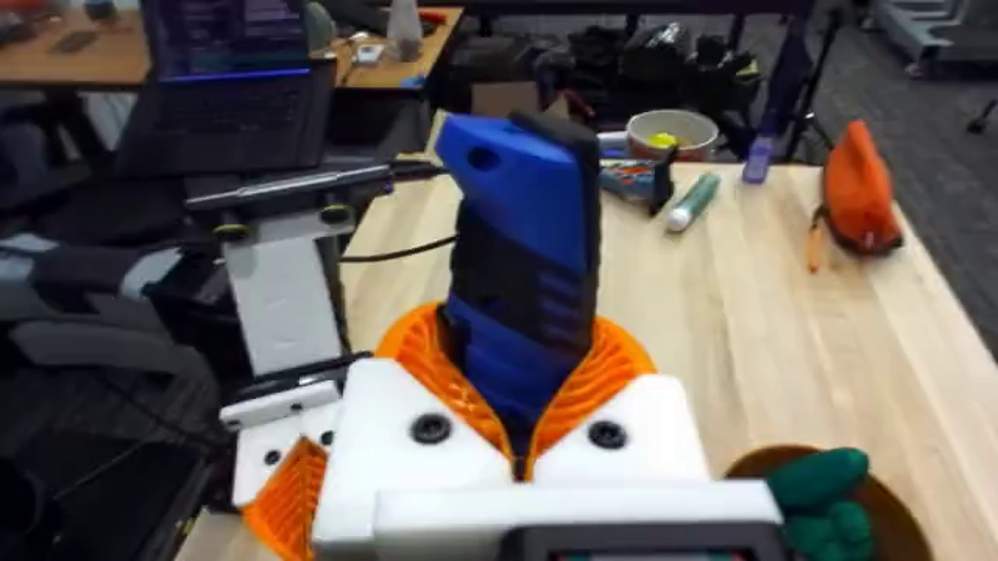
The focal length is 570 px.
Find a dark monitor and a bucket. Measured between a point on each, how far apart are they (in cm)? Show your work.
Dark monitor: pixel (215, 38), depth: about 109.0 cm
Bucket: pixel (680, 123), depth: about 102.7 cm
Difference in the image plane: about 88.7 cm
Depth difference = 109.0 - 102.7 = 6.3 cm
Distance = sqrt(difference in the image plane^2 + depth difference^2) = sqrt(88.7^2 + 6.3^2) = 88.9 cm
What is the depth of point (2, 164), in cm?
158.1
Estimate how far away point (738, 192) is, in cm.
86.1
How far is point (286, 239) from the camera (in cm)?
36.9
